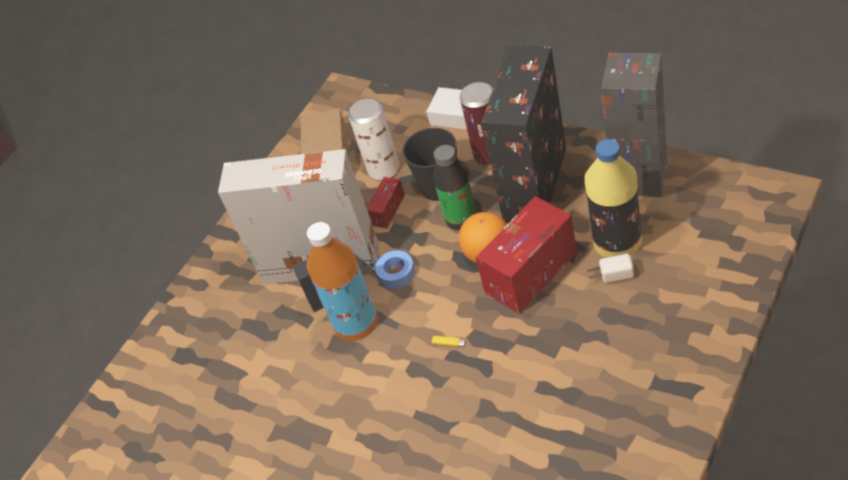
Is the point at (75, 214) nearer to the camera than the box seen at (294, 204), or the other way round? The box seen at (294, 204).
What's the camera depth reading for the can seen at (374, 138) in metres? 1.7 m.
Does the point at (767, 209) fall at a range of less than 0.7 m from the camera? No.
Depth of the point at (438, 154) from the viewer in metres? 1.6 m.
In terms of distance from the camera, does the point at (297, 218) exceed the point at (571, 3)? No.
Give me the range from the camera to the bottle seen at (453, 188). (Unit: metres) 1.6 m.
How far back from the lens is the point at (243, 225) in metres? 1.6 m.
